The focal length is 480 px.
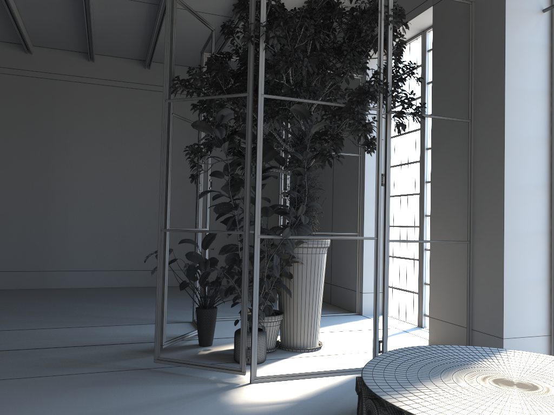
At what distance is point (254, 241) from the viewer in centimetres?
374

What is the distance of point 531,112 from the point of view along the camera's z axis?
13.9 ft

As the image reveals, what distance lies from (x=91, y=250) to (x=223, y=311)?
3.42 metres

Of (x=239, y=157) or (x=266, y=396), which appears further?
(x=239, y=157)

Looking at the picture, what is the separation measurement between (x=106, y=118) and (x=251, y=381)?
265 inches

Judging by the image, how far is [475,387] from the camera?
2.60 metres

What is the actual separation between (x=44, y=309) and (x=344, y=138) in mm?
4950

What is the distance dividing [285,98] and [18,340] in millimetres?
3615

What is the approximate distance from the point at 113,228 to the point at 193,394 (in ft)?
20.0

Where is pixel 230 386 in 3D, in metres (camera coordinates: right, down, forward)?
(-0.35, 1.35, 3.63)

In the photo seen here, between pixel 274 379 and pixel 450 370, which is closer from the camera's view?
pixel 450 370

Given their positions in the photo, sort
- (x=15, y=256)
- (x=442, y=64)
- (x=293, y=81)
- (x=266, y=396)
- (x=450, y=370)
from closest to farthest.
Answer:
1. (x=450, y=370)
2. (x=266, y=396)
3. (x=293, y=81)
4. (x=442, y=64)
5. (x=15, y=256)

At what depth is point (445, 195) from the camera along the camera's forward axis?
190 inches

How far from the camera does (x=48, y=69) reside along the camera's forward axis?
8.64 metres

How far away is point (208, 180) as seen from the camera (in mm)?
5235

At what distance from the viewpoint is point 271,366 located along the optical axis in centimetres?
418

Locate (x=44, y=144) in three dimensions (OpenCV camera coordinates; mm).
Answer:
(-4164, -1136, 8577)

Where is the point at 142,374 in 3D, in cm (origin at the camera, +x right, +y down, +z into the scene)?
(-108, 134, 387)

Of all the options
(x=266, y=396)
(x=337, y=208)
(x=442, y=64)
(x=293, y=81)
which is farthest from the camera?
(x=337, y=208)

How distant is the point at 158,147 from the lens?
364 inches

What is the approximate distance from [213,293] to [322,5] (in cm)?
295

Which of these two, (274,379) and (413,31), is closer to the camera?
(274,379)

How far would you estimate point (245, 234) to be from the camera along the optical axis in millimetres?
3746
